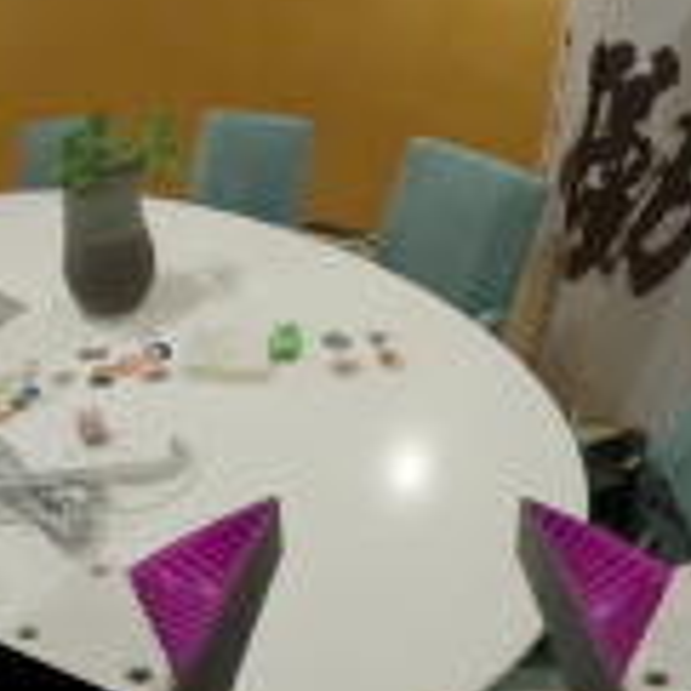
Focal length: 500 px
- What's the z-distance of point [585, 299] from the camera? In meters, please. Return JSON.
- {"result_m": 1.455}
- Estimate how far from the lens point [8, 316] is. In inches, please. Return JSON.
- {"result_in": 35.5}
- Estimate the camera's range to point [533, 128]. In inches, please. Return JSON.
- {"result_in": 88.5}
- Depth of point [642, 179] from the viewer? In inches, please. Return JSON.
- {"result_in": 47.0}
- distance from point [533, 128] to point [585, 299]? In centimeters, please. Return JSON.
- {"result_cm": 126.3}
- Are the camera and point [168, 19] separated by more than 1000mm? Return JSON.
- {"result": true}
